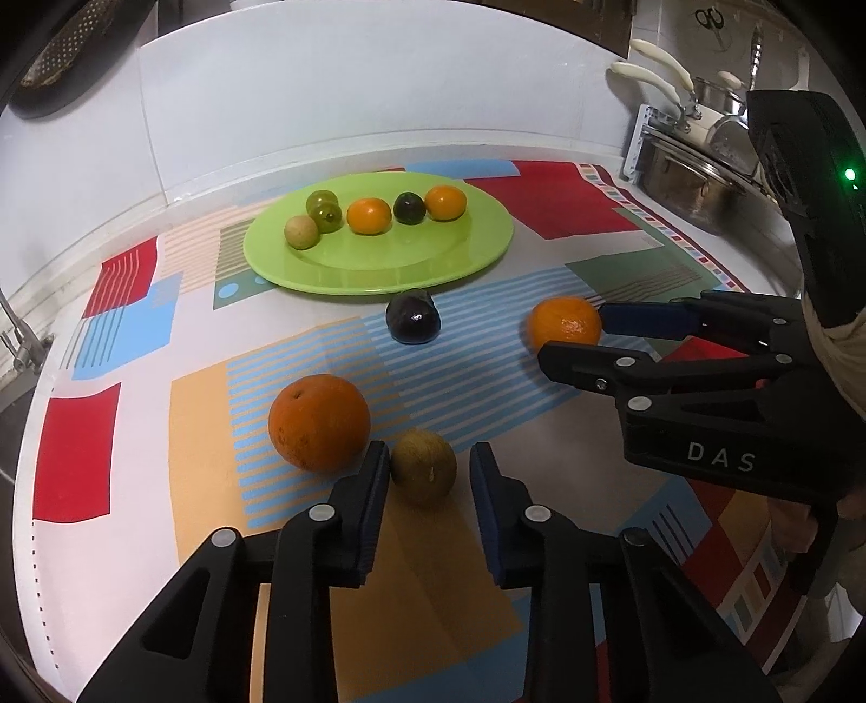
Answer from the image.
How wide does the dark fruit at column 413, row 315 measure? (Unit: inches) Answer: 1.1 in
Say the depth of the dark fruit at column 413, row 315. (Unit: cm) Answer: 16.7 cm
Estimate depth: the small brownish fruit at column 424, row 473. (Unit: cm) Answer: 11.4 cm
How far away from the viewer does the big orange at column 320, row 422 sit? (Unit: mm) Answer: 113 mm
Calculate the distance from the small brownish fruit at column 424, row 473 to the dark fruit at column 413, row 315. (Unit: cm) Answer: 8.3 cm
